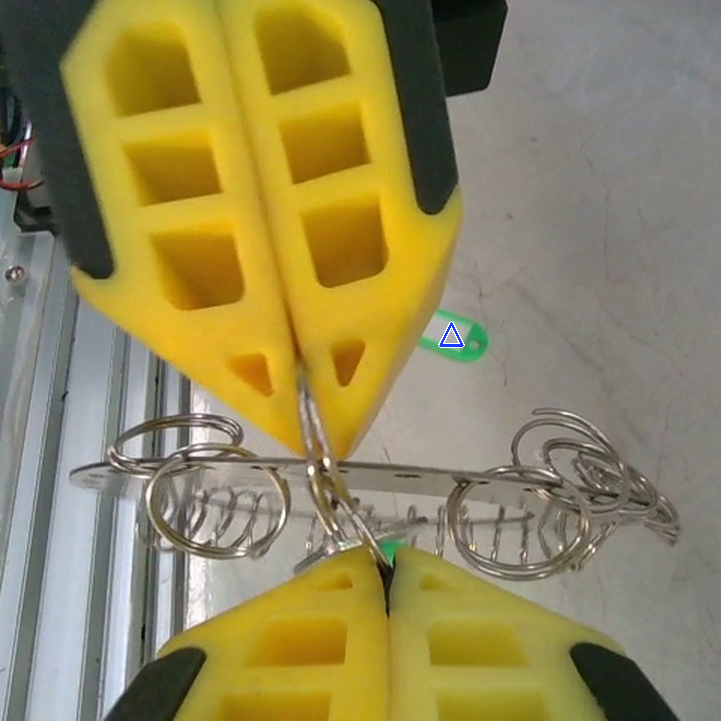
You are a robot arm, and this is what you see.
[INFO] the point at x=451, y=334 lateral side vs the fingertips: right
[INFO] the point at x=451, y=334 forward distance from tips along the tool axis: 20.5 cm
